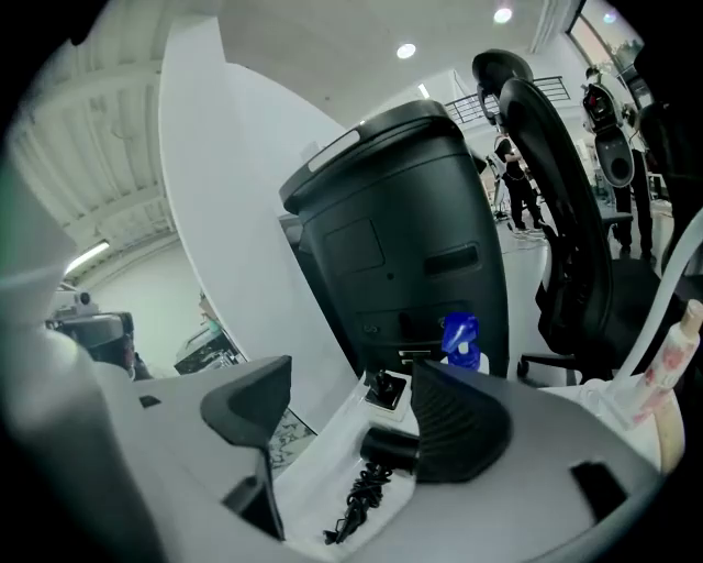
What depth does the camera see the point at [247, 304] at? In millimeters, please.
About 352 mm from the camera.

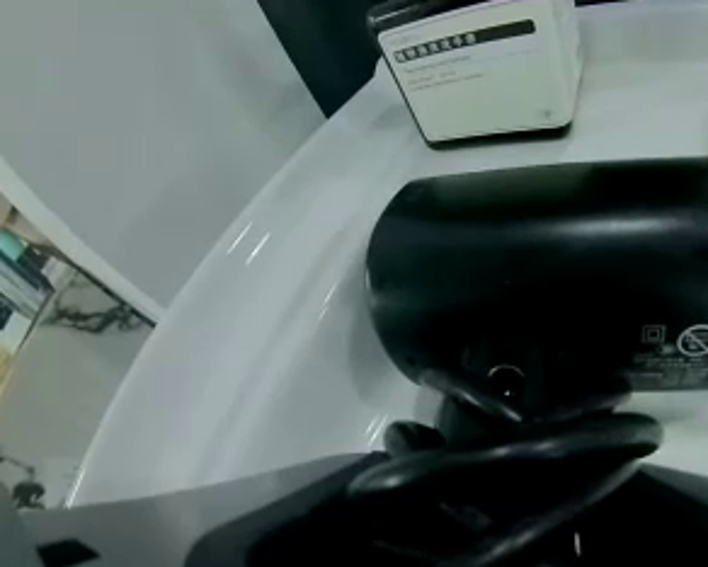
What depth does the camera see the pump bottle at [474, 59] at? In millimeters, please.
About 112 mm from the camera.

